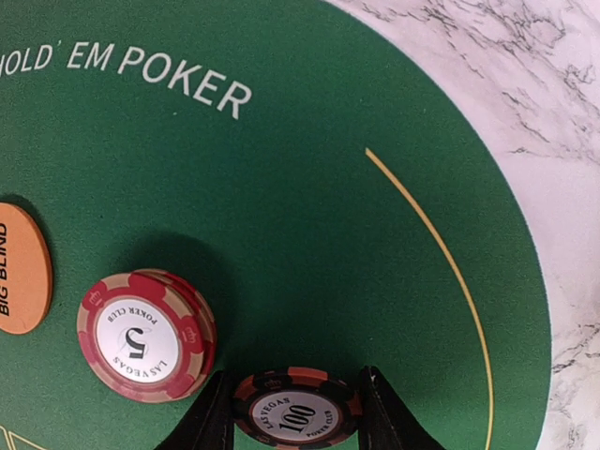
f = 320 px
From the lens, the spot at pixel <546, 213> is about 10 centimeters away.
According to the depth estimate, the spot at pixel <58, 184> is 9 centimeters from the camera.
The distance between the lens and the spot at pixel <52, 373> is 9 centimeters.
